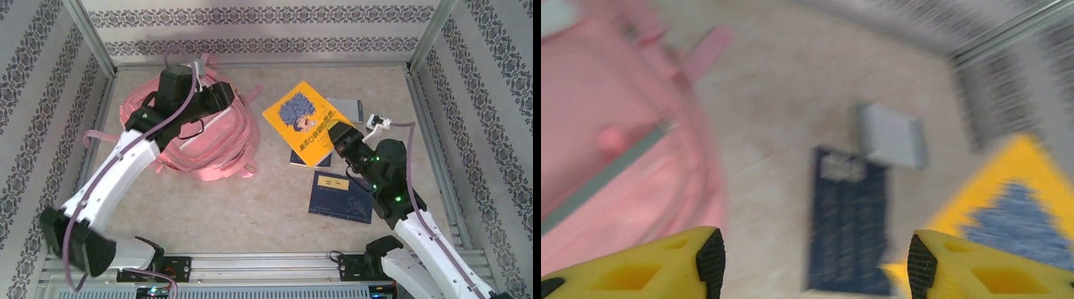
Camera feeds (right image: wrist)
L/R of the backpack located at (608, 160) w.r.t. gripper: left
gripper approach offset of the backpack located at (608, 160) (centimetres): 13
